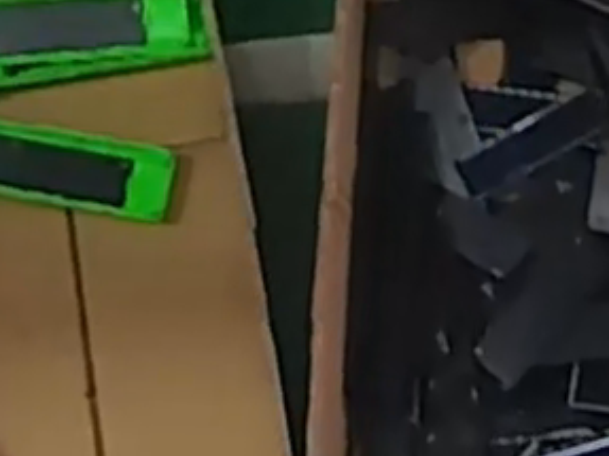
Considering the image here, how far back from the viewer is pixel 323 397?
28.21 inches

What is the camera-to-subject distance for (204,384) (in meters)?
0.792

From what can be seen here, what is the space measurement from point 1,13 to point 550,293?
0.356m

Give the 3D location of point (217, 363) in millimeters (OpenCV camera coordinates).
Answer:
(-48, 78, 793)

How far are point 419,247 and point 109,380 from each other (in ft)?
0.638

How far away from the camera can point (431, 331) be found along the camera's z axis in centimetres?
74.1

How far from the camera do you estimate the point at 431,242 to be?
764mm

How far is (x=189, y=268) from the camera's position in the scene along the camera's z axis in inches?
31.83

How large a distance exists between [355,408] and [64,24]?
0.932 feet

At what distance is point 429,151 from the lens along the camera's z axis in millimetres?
793

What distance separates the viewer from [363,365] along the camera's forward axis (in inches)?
29.41

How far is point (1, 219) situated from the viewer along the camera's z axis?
83.2 centimetres

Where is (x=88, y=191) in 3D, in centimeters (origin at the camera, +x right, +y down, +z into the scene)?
(-12.4, -2.1, 82.8)

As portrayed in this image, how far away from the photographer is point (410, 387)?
738 mm

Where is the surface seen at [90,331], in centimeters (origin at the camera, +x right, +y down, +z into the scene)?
(-12.1, 6.0, 81.1)

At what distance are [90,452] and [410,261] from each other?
211 mm

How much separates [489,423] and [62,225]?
278mm
